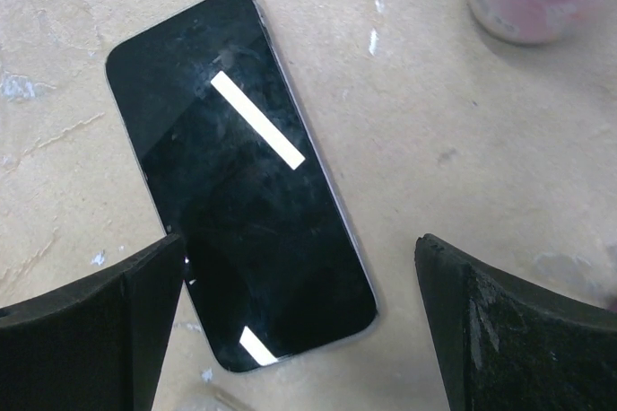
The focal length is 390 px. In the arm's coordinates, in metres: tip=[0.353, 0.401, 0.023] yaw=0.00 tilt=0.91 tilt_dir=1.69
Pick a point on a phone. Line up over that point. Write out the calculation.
Phone: pixel (242, 193)
Where the gripper would land: (301, 240)
Error right in the image ≈ -0.024 m
Error up in the image ≈ 0.019 m
Image right, in the arm's axes = (cos(yaw), sin(yaw)) = (cos(0.00), sin(0.00)) = (1.000, 0.000)
Image up, in the arm's axes = (-sin(yaw), cos(yaw)) = (0.000, 1.000)
Move = error right × image right + error up × image up = -0.024 × (1.000, 0.000) + 0.019 × (0.000, 1.000) = (-0.024, 0.019) m
Goal = tip + move = (0.353, 0.401) + (-0.024, 0.019) = (0.329, 0.420) m
Length of the move = √((-0.024)² + 0.019²) = 0.031 m
Lined up to begin with (within 0.02 m)? 0.031 ≥ 0.02, so no
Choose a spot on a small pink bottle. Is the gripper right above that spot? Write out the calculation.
Small pink bottle: pixel (527, 11)
Where the gripper would land: (301, 240)
Error right in the image ≈ 0.075 m
Error up in the image ≈ 0.074 m
Image right, in the arm's axes = (cos(yaw), sin(yaw)) = (cos(0.00), sin(0.00)) = (1.000, 0.000)
Image up, in the arm's axes = (-sin(yaw), cos(yaw)) = (0.000, 1.000)
Move = error right × image right + error up × image up = 0.075 × (1.000, 0.000) + 0.074 × (0.000, 1.000) = (0.075, 0.074) m
Goal = tip + move = (0.353, 0.401) + (0.075, 0.074) = (0.428, 0.475) m
Length of the move = √(0.075² + 0.074²) = 0.105 m
Lined up (within 0.02 m)? 0.105 ≥ 0.02, so no
